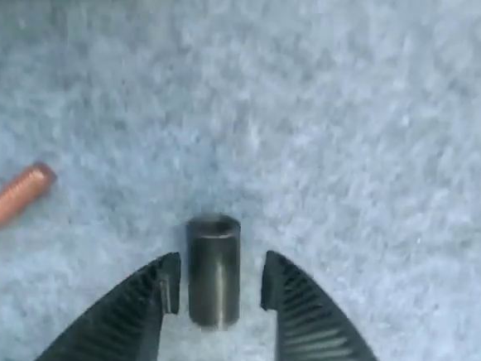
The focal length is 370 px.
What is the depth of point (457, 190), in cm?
12.7
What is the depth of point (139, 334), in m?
0.09
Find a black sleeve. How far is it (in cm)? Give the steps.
Location: (214, 240)
Endpoints: (213, 215), (213, 328)
Apparent size = 328 − 215 = 113 px
Actual size ≈ 3.6 cm
Depth = focal length × actual size / apparent size = 370 × 3.6 / 113 = 11.8 cm
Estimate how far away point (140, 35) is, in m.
0.12
